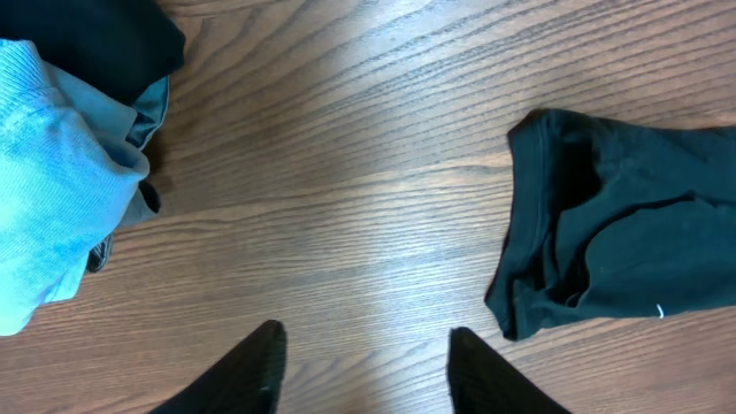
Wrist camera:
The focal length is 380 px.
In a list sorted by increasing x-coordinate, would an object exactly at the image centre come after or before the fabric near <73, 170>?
after
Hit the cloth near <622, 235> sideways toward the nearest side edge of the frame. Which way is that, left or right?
right
